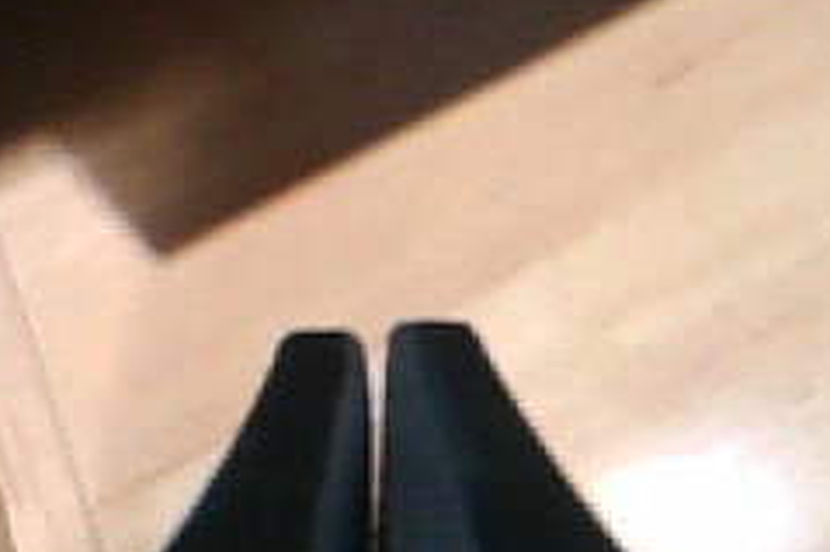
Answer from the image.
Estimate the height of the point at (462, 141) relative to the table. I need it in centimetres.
about 0.0 centimetres

